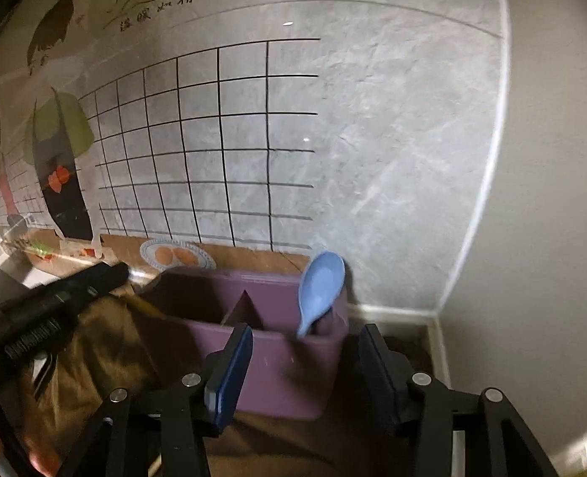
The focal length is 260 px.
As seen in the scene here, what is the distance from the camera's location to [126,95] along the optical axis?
7.53 inches

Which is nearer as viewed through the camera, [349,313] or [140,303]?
[140,303]

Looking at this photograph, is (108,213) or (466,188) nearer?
(466,188)

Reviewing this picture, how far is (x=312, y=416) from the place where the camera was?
0.650 feet

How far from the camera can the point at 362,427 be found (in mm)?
186

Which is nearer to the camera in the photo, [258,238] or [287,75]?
[287,75]

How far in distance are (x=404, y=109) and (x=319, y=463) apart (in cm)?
29.9

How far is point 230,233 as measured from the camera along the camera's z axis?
0.839 ft

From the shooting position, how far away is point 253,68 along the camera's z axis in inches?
6.59

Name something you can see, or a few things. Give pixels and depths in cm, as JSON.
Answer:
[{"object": "grey wall", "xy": [391, 145], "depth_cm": 18.0}, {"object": "purple utensil holder", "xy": [282, 369], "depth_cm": 17.4}, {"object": "blue spoon", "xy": [320, 289], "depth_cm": 22.0}, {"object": "brown cloth", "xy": [110, 356], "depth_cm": 24.6}]

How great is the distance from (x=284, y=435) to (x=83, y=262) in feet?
1.40

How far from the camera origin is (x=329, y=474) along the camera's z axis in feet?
0.50

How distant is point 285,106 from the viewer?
181 mm

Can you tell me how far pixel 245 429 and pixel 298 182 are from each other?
231 millimetres

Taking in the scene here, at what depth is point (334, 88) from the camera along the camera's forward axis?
166 mm

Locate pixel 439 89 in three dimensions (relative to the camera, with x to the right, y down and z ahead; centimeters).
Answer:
(10.5, -11.4, 14.5)

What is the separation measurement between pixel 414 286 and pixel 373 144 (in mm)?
150

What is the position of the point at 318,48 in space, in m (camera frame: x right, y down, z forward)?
(0.016, -0.140, 0.151)
